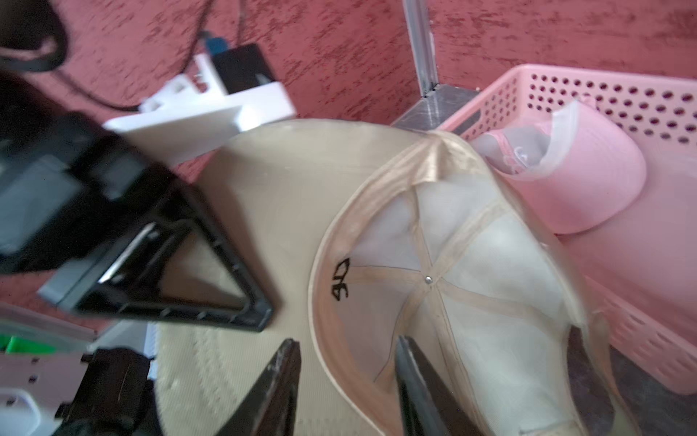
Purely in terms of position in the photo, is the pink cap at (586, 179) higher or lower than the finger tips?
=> higher
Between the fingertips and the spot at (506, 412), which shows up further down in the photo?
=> the spot at (506, 412)
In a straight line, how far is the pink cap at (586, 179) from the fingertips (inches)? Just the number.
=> 14.6
